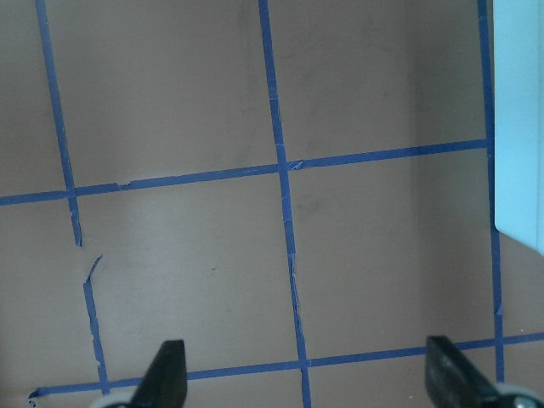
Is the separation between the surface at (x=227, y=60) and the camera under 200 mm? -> no
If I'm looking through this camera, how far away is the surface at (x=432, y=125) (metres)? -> It's about 0.448 m away.
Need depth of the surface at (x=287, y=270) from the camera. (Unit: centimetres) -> Depth: 47.1 cm.
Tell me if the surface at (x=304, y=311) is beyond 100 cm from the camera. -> no
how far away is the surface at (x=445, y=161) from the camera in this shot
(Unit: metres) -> It's 0.454 m away.
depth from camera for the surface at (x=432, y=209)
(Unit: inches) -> Somewhere near 18.2 in.
